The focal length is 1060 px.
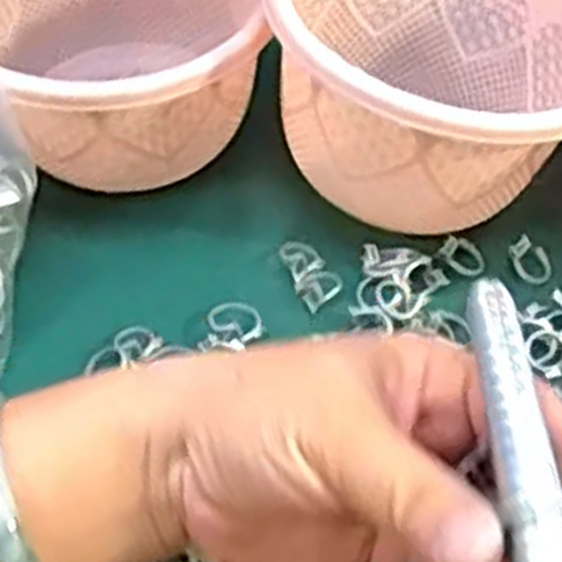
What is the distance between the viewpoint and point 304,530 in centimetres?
28.9

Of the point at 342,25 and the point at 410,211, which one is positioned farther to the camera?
the point at 342,25

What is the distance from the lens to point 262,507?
0.908 feet

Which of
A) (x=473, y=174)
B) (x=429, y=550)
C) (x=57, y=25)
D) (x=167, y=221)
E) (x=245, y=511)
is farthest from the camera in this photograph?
(x=57, y=25)

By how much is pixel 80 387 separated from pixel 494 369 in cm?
11.8

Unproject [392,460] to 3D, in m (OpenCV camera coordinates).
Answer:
(0.028, 0.045, 0.263)

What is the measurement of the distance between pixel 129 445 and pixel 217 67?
18.8cm

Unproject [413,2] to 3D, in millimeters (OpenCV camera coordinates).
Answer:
(64, -135, 505)

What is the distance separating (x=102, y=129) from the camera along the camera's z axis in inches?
17.28

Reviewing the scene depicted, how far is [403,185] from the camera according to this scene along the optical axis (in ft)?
1.402

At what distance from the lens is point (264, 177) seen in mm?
484

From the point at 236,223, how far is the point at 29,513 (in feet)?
0.724

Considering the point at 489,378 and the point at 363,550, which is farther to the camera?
the point at 363,550

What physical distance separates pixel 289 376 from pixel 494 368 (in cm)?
5.5

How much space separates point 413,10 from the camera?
0.507m

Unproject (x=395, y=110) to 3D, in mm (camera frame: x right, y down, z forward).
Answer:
(43, -64, 395)

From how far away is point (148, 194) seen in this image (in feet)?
1.628

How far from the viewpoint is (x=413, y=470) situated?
0.260 meters

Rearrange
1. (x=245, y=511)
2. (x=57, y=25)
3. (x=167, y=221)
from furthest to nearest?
(x=57, y=25) > (x=167, y=221) > (x=245, y=511)

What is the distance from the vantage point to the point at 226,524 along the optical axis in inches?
11.37

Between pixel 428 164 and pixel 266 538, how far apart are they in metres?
0.182

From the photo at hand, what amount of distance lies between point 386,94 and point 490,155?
5.0 centimetres

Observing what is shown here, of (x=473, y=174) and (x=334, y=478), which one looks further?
(x=473, y=174)
